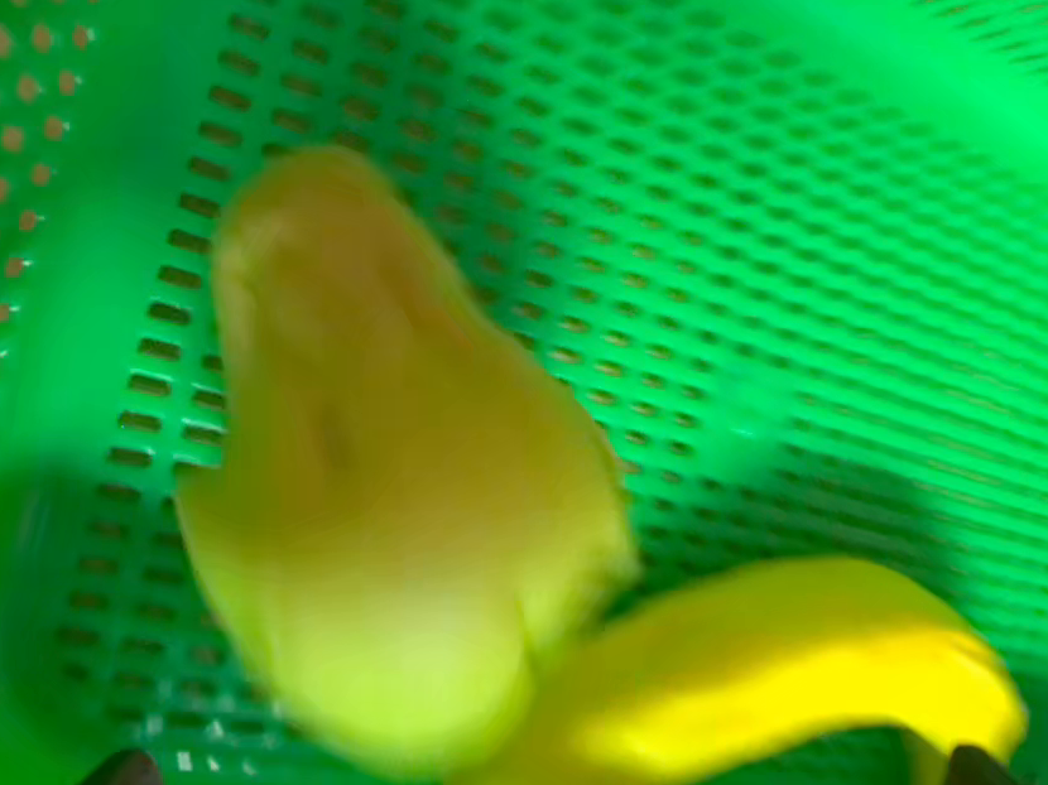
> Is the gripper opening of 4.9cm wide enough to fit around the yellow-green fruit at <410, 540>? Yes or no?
No.
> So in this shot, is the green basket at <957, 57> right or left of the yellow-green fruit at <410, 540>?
Right.
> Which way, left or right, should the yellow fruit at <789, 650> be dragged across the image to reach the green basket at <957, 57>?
Right.
